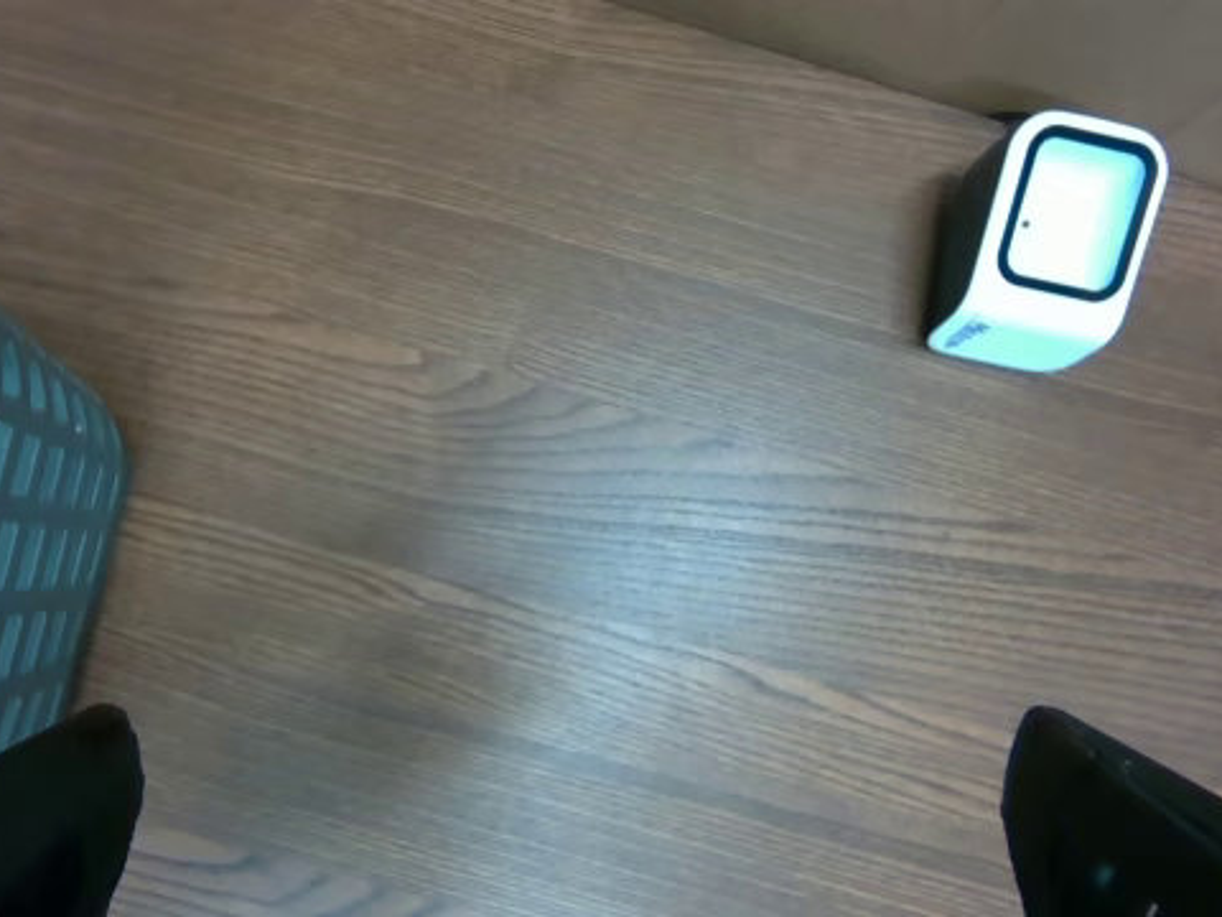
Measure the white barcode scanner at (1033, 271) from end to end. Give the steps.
Real span ~ 13.8 cm
Opposite edges: (1006, 366), (1078, 116)
Apparent span = sqrt((1078 - 1006)**2 + (366 - 116)**2) = 260 px
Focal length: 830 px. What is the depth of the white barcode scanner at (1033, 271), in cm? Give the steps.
Distance = focal length * real span / apparent span = 830 * 13.8 / 260 = 44.1 cm
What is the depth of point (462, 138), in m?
0.499
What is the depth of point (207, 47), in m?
0.495
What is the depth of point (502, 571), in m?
0.462
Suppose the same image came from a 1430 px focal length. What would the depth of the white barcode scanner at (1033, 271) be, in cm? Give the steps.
Distance = focal length * real span / apparent span = 1430 * 13.8 / 260 = 75.9 cm
